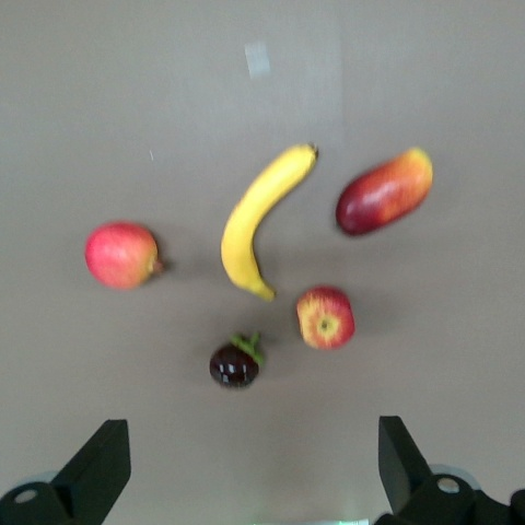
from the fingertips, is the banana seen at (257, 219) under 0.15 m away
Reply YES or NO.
NO
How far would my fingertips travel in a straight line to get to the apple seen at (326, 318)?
Roughly 12.6 in.
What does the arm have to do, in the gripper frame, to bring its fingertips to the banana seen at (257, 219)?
Left 0.8 in; up 3.5 in; forward 12.8 in.
